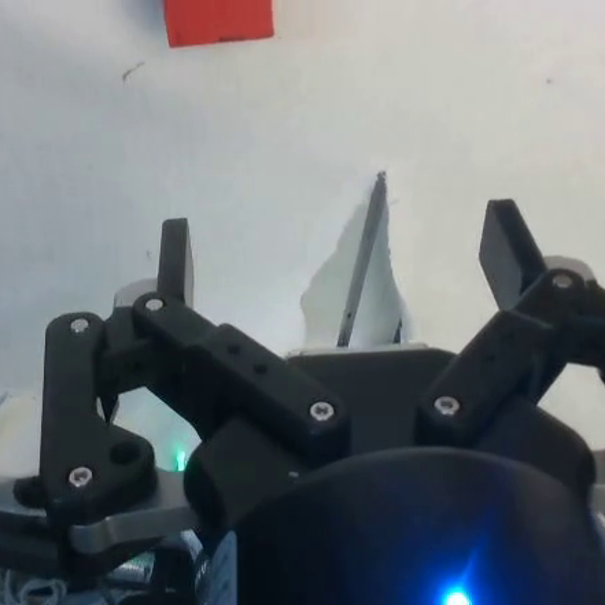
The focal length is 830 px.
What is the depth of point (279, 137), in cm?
47.9
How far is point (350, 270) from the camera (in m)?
0.549
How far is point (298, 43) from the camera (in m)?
0.440
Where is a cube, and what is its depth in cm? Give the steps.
Position in the image: (218, 21)
Edge pixels: (165, 24), (275, 24)
Size in pixels = 275 − 165 = 110 px
Real size ≈ 5.0 cm
Distance = focal length × real size / size in pixels = 830 × 5.0 / 110 = 37.7 cm
